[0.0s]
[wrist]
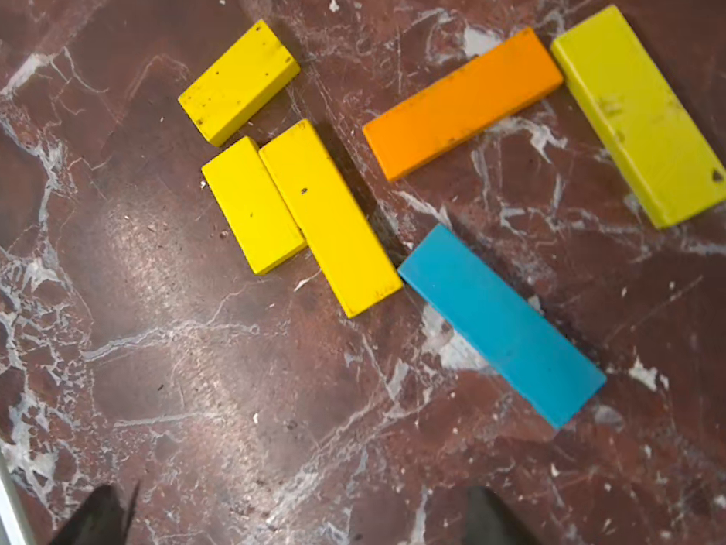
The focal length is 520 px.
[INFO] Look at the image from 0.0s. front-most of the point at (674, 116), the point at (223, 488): The point at (674, 116)
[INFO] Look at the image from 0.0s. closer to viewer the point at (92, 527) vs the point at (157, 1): The point at (92, 527)
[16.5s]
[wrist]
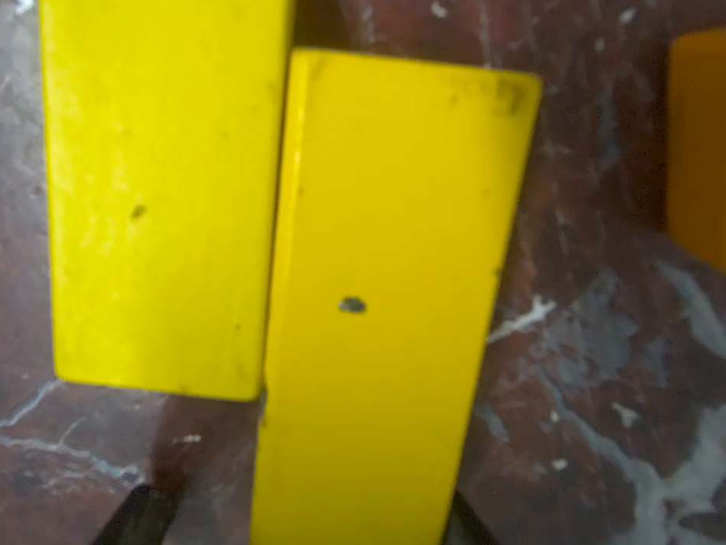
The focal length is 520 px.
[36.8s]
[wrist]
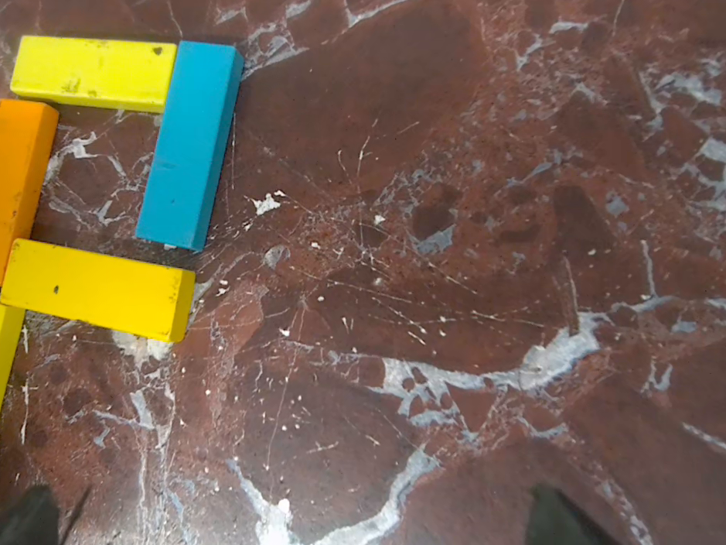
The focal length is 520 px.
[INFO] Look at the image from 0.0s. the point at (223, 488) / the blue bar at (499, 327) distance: 156 mm
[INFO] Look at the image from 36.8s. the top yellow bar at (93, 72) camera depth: 234 mm
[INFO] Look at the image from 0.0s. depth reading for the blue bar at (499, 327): 244 mm
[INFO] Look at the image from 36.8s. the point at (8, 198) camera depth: 233 mm
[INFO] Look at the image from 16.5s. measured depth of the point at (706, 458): 103 mm
